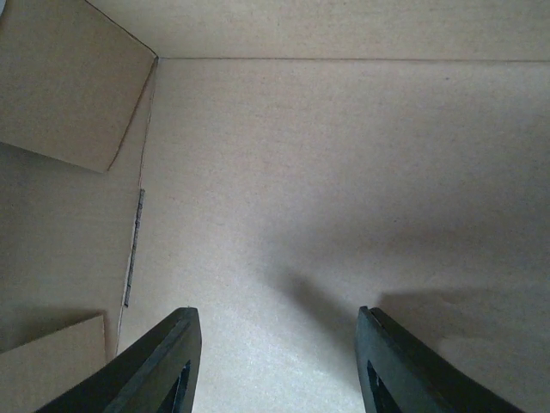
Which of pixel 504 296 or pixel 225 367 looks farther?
pixel 225 367

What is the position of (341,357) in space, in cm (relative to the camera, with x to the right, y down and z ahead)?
(2.2, 4.9, 10.9)

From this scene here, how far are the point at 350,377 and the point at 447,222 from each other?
57 millimetres

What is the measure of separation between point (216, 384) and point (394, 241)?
0.093 metres

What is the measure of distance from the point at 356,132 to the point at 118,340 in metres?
0.157

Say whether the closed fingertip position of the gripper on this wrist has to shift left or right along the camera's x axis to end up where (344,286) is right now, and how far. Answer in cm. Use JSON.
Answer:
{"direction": "right", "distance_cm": 2.1}

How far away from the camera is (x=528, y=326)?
0.084 metres

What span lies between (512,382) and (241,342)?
0.087 m

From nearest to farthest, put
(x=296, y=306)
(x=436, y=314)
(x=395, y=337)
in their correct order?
(x=395, y=337) < (x=436, y=314) < (x=296, y=306)

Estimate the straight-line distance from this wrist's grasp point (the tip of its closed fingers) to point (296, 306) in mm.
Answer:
24

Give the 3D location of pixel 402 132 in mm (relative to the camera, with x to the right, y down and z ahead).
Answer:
(39, -22, 101)

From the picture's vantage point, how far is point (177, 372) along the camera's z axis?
0.078 meters

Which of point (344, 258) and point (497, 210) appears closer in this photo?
point (497, 210)

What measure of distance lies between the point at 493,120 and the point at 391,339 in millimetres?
64

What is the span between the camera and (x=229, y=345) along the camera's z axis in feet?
0.439

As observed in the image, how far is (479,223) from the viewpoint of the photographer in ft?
0.295

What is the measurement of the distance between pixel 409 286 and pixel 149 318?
0.120 metres

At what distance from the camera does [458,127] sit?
0.306ft

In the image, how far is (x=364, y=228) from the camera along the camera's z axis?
0.106 m

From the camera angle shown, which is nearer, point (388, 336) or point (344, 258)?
point (388, 336)

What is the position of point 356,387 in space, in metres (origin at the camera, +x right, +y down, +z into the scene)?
(0.026, 0.057, 0.105)

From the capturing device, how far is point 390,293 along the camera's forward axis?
0.333 ft

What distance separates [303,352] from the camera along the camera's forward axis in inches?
4.57

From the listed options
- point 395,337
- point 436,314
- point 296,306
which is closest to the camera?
point 395,337

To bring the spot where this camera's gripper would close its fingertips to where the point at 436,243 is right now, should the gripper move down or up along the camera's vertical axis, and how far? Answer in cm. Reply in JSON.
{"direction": "up", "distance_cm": 2.4}

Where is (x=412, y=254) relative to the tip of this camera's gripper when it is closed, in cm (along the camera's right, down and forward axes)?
(3.9, -2.0, 0.4)

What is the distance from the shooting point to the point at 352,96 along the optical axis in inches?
4.34
